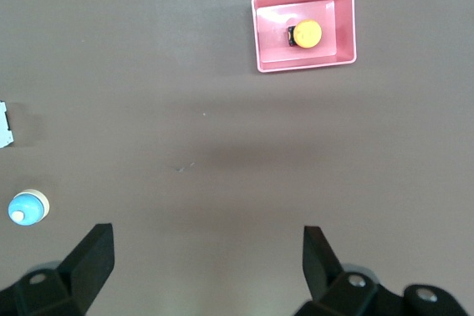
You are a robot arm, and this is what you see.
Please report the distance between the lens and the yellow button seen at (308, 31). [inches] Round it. 18 in
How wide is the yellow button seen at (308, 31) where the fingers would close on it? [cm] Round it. 4 cm
